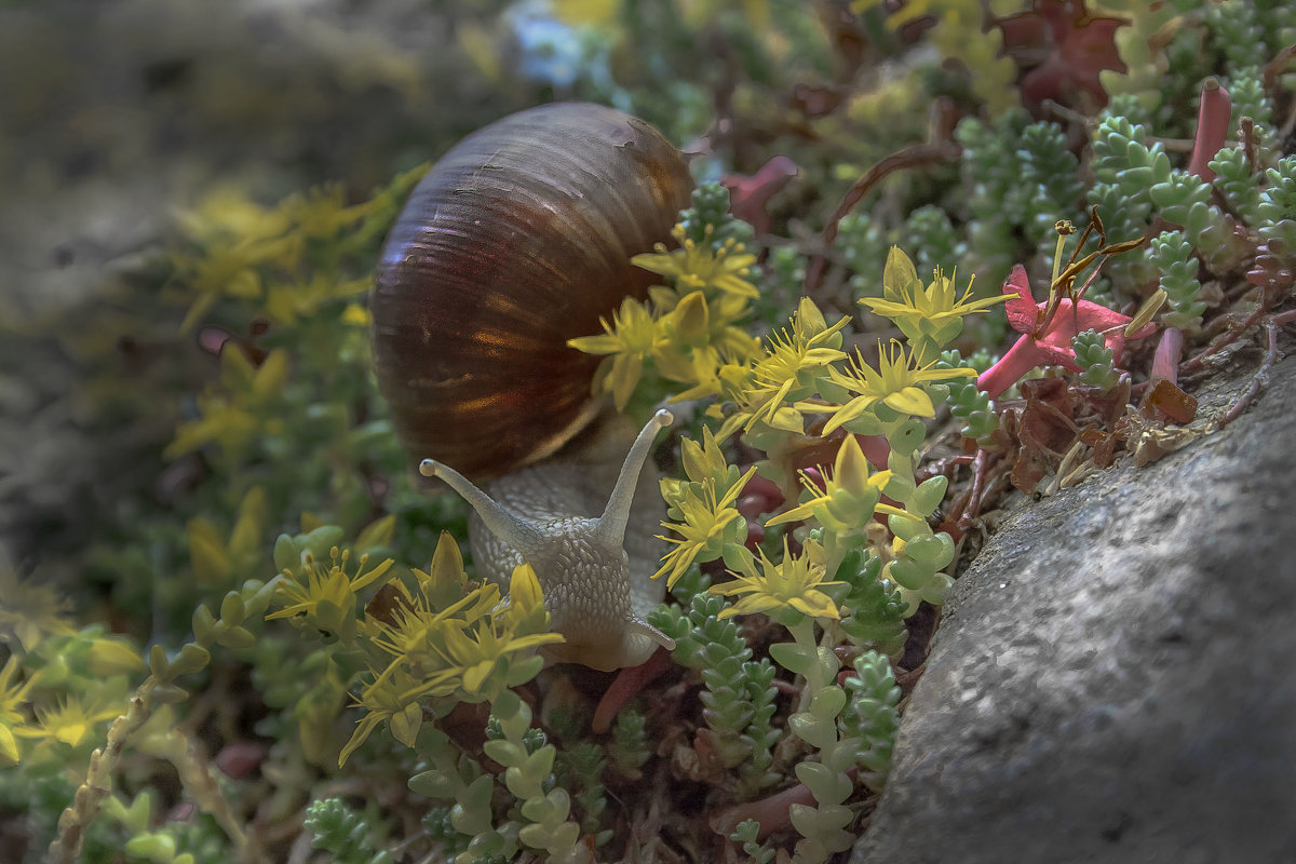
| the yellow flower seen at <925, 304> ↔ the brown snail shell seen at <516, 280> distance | 0.050m. |
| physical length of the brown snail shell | 0.046m. |
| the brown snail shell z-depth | 0.150m. |
